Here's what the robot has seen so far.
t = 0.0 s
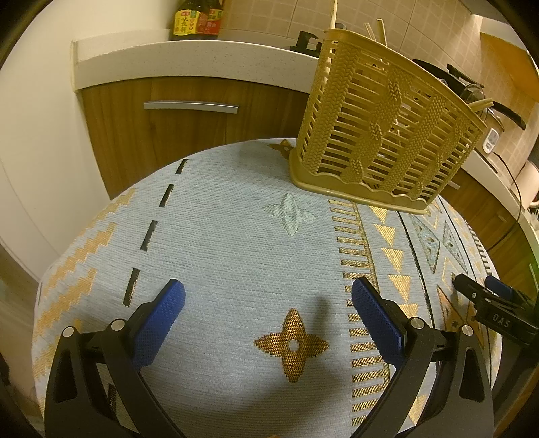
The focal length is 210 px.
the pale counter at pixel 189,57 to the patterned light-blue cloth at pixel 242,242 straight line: 232 mm
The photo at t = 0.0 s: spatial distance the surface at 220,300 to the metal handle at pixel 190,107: 251 mm
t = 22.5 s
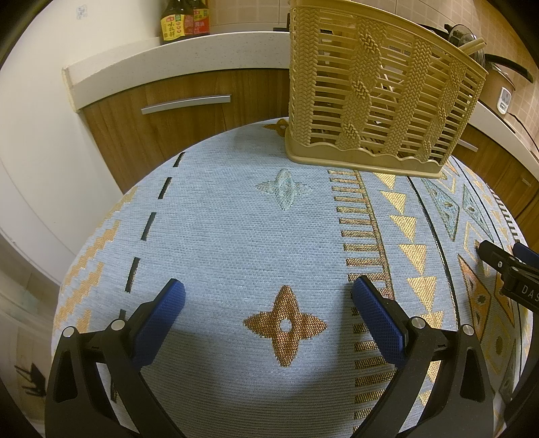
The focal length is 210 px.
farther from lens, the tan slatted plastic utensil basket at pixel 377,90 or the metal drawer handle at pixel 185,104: the metal drawer handle
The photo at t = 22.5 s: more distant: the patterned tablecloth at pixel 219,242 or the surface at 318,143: the surface at 318,143
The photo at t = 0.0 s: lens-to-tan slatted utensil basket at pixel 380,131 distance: 136 mm
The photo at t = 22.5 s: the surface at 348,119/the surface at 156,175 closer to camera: the surface at 348,119
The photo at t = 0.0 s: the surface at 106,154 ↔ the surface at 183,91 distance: 216 mm
